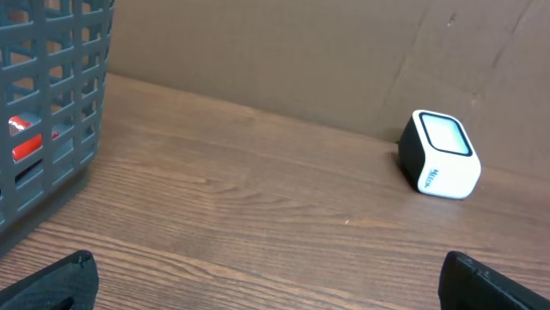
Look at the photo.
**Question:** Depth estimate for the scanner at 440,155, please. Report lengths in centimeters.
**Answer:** 47.6

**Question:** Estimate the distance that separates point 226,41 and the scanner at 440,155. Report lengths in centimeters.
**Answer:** 40.0

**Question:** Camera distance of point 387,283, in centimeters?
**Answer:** 32.8

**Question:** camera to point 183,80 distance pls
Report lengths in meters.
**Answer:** 0.628

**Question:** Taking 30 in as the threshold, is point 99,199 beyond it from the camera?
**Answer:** nope

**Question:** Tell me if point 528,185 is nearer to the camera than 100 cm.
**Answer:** yep

